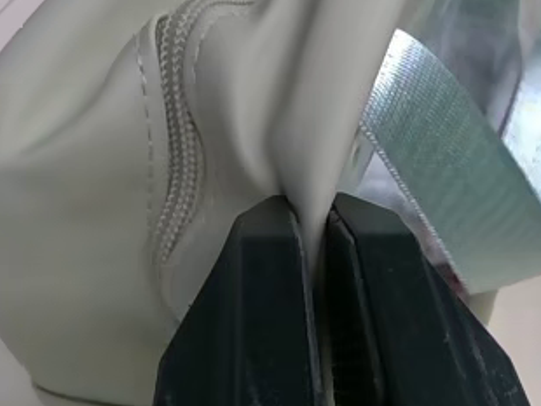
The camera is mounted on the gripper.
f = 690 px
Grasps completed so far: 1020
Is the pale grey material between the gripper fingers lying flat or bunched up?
Bunched up
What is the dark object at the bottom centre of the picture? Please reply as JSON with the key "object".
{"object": "gripper fingers"}
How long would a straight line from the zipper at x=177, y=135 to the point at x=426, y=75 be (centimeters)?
4.3cm.
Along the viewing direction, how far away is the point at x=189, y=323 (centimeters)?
7.0cm.
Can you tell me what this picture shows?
A dark two-fingered gripper is pinching a fold of smooth pale grey material that has a zipper, with a shiny grey-green strap beside it.
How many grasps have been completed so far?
So far, 1020 grasps have been completed.
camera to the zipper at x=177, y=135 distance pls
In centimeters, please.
10.7cm.
